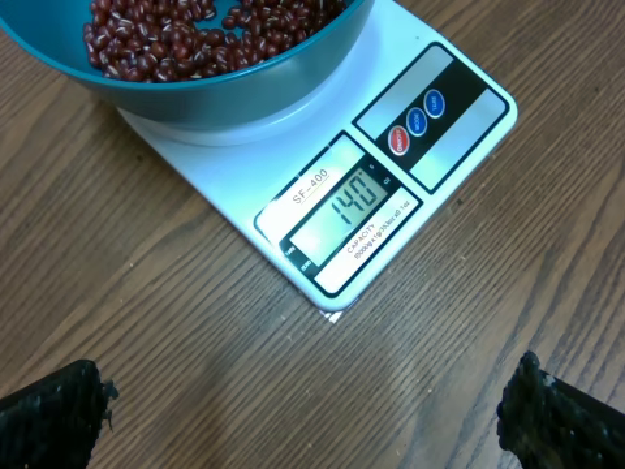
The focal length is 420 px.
Input: I'd like the distance from the camera to pixel (x=347, y=69). In centimetres, please. No need to be exact.
Output: 22
Input: Give me the range from the camera to pixel (x=314, y=69). In centimetres, please. No need to be exact.
Output: 17
Input: Find the depth of pixel (x=56, y=93). In centimetres, please. No need to be exact.
Output: 26
Input: distance camera pixel (x=482, y=399)
In centimetres, please. No need to be exact.
Output: 20
Input: Next, the distance between pixel (x=347, y=69) and pixel (x=197, y=404). In centimetres, please. No need to be exact.
Output: 19
Input: Give me the range from the camera to pixel (x=250, y=192). In centimetres, please. No need to be exact.
Output: 21
Input: How far does pixel (x=197, y=404) lie from the point of view of this shot, in centimetres? No need to be exact.
Output: 21
Input: Give the depth of pixel (x=20, y=368) relative to the camera. In centimetres, please. No need to be exact.
Output: 22
